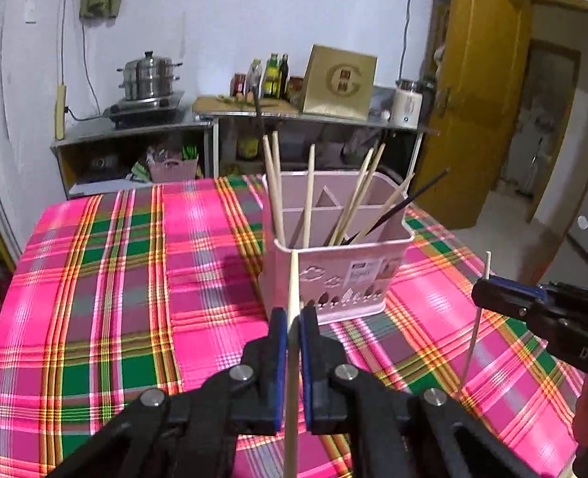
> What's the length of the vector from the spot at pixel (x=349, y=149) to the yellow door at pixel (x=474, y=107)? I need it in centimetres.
My estimate is 84.9 centimetres.
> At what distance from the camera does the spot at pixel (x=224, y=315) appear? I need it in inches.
Somewhere near 12.2 inches.
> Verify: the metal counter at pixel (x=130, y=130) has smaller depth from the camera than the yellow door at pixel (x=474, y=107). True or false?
true
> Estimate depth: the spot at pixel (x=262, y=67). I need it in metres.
Approximately 1.347 metres.
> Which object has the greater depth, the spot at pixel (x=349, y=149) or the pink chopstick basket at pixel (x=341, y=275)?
The spot at pixel (x=349, y=149), by depth.
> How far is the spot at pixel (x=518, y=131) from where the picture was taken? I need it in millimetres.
Somewhere near 2583 millimetres.
